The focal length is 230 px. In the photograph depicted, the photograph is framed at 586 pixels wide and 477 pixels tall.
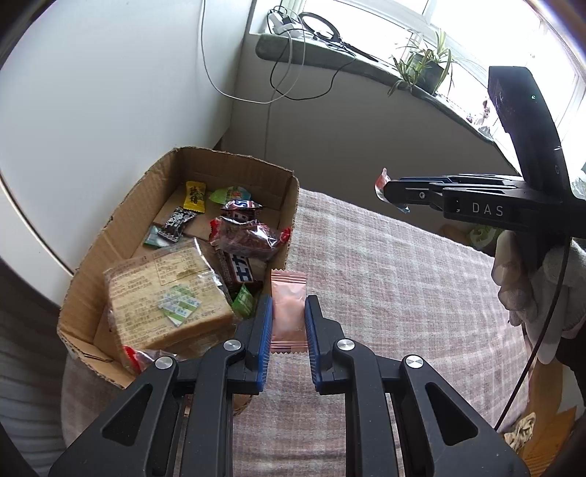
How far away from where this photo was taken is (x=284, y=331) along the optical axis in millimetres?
114

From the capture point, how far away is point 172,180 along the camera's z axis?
265 mm

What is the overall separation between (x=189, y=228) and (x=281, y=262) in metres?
0.130

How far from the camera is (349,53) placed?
0.445m

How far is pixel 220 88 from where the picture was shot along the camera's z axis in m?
0.434

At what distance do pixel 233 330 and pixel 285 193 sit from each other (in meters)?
0.175

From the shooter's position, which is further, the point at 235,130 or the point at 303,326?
the point at 235,130

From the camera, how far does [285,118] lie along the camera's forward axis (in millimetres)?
591

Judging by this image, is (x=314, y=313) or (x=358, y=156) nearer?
(x=314, y=313)

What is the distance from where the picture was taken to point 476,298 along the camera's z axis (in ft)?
1.006

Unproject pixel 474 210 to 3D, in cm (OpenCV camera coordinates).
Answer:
(10.3, -1.8, 9.2)

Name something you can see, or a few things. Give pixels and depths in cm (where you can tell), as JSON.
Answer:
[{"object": "dark red wrapped bar", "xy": [249, 239], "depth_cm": 20.4}, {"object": "flat pink foil sachet", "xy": [288, 304], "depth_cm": 12.1}, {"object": "small yellow candy", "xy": [193, 193], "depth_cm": 26.6}, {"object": "open brown cardboard box", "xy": [289, 205]}]

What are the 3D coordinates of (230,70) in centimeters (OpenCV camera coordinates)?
(-14.9, -44.3, 44.0)

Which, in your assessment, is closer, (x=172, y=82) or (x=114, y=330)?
(x=114, y=330)

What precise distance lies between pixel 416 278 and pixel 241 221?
0.262m

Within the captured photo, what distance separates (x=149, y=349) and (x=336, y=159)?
0.696 meters

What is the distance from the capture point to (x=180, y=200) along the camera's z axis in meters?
0.269

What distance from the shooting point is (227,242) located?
7.83 inches
